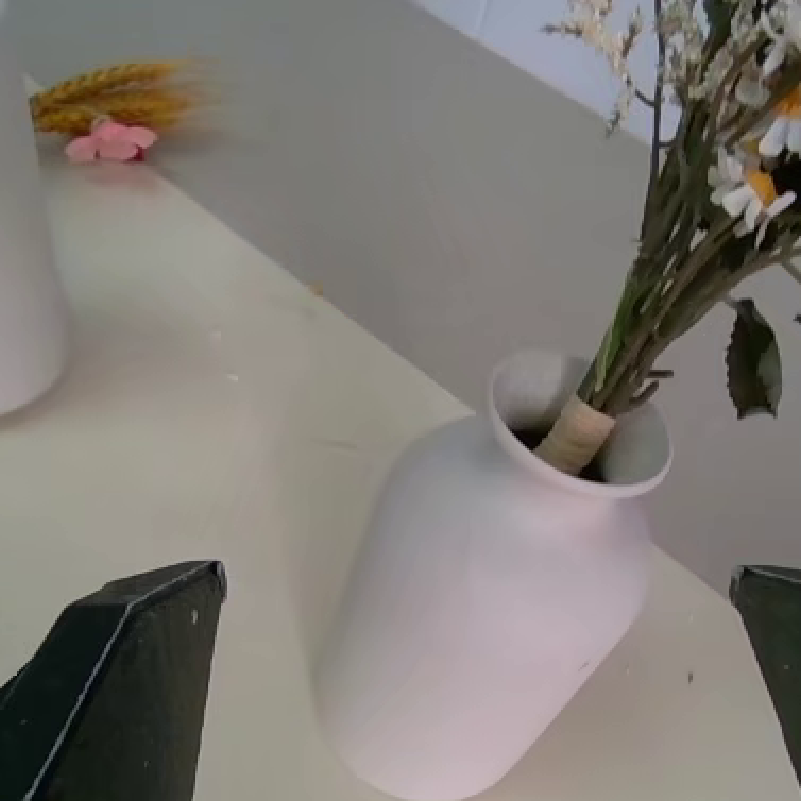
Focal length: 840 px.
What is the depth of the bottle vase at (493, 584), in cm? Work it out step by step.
True size ≈ 7.2 cm
Endpoints: (376, 499), (600, 661)
Apparent size = sqrt((600 - 376)^2 + (661 - 499)^2) = 276 px
Depth = focal length * true size / apparent size = 840 * 7.2 / 276 = 21.9 cm
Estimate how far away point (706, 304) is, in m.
0.174
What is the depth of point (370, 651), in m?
0.237
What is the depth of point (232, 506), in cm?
32.7
